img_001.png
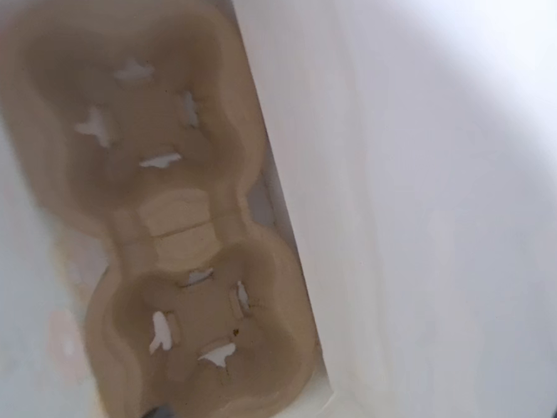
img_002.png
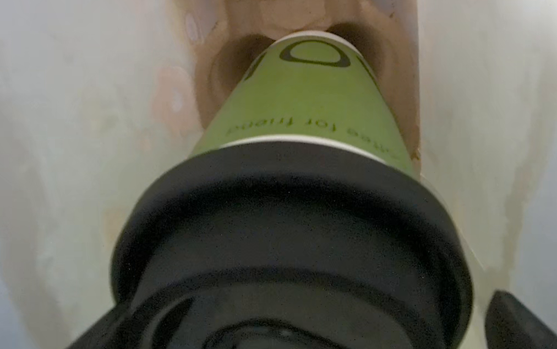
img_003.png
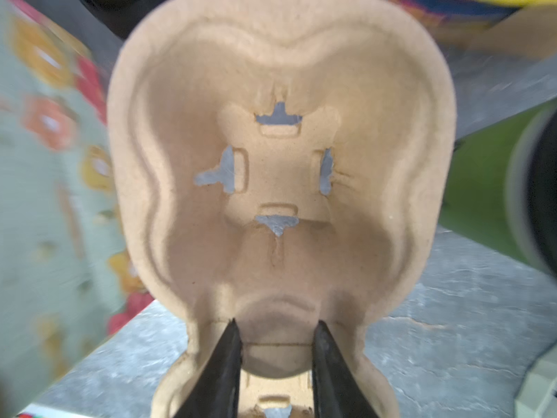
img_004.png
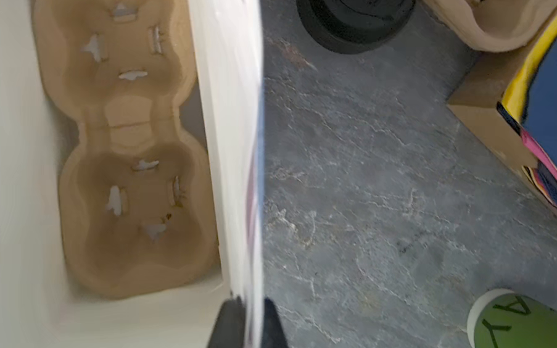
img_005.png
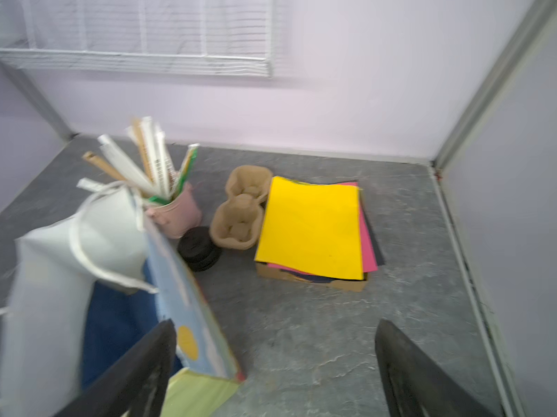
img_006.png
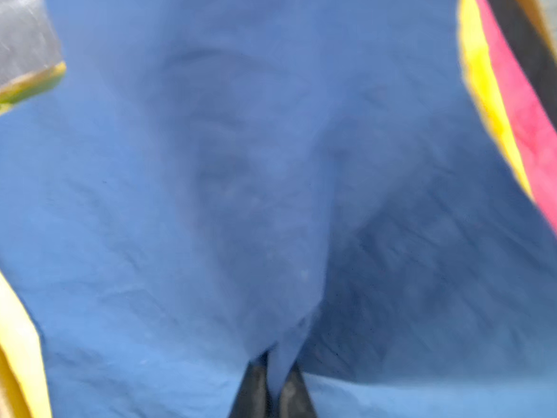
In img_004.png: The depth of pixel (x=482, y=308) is 0.390 meters.
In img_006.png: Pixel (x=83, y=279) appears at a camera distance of 0.116 meters.
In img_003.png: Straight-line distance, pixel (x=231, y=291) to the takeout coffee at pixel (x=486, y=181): 0.125 meters.
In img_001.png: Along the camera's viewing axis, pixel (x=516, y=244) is 0.090 meters out.
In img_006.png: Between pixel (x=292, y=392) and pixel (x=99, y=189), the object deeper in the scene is pixel (x=99, y=189).
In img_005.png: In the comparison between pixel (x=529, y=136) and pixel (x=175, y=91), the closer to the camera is pixel (x=529, y=136).
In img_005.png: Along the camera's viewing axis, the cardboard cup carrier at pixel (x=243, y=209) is 0.518 meters out.
